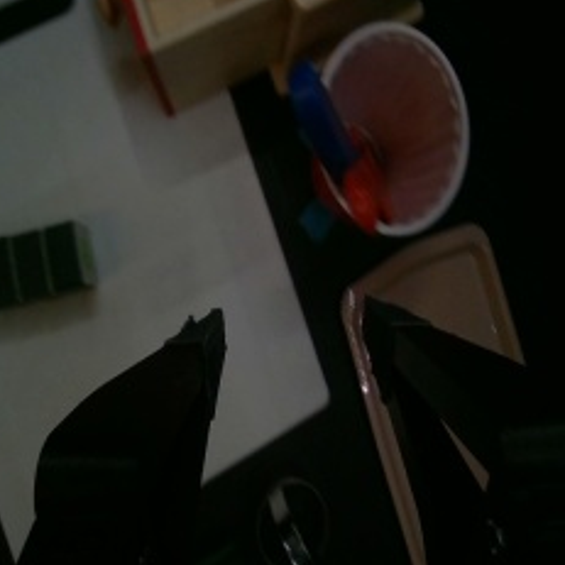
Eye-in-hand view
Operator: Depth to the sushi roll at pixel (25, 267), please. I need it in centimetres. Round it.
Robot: Approximately 28 centimetres.
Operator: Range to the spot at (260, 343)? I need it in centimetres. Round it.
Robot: Maybe 34 centimetres.
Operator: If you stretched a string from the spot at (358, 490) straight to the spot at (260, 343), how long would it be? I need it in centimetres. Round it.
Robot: Best guess: 14 centimetres.
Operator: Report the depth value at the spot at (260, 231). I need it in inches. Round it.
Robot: It's about 13 inches away.
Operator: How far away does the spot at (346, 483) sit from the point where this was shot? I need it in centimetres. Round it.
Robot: Approximately 36 centimetres.
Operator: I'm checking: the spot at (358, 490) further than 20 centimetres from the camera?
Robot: yes
